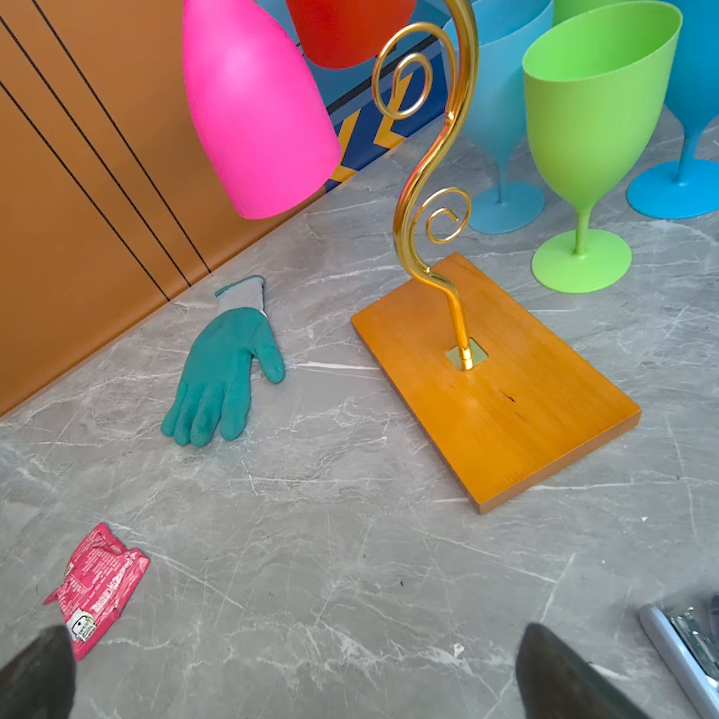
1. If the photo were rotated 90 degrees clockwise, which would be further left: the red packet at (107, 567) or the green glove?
The red packet.
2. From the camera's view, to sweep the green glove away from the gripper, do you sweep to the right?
No.
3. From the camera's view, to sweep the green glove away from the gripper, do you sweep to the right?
No.
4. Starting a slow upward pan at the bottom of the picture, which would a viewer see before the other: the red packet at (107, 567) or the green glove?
The red packet.
